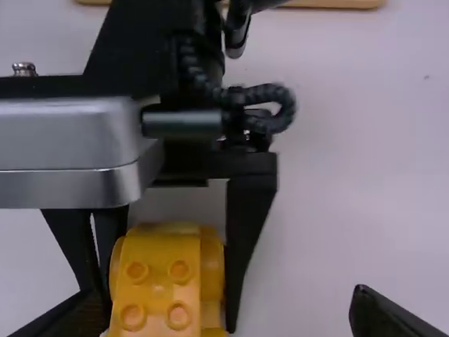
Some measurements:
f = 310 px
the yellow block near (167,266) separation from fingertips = 35 mm.
